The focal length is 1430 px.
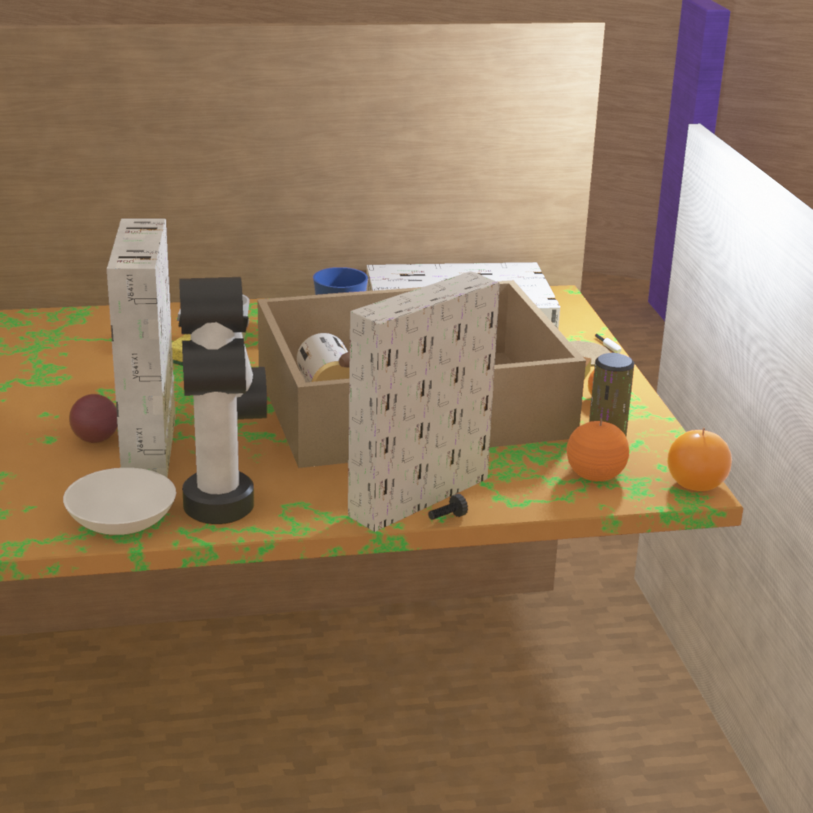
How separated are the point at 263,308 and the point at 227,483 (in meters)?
0.391

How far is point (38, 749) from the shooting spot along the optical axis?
2.350 metres

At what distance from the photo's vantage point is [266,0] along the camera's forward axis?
169.43 inches

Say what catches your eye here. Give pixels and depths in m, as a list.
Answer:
- ball (93, 418): 1.906 m
- box (142, 344): 1.771 m

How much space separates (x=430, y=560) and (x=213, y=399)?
3.589 feet

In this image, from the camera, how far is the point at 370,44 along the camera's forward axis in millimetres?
2255

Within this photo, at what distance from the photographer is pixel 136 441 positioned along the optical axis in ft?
6.006

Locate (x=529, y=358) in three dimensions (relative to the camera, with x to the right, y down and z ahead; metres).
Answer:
(0.184, -0.071, 2.133)

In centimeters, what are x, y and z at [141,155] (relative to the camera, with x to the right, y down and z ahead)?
(-42.2, -39.9, 226.8)

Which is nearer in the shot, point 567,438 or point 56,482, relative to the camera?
point 56,482

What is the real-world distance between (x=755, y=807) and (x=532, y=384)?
33.21 inches

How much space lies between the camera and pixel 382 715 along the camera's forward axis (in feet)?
8.049

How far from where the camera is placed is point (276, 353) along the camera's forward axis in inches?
78.02

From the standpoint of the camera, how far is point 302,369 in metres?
2.058

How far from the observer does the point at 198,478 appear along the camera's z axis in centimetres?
177.0

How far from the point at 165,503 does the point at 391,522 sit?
28.2 centimetres

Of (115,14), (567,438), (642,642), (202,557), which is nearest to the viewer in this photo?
(202,557)

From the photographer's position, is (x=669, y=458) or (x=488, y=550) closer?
(x=669, y=458)
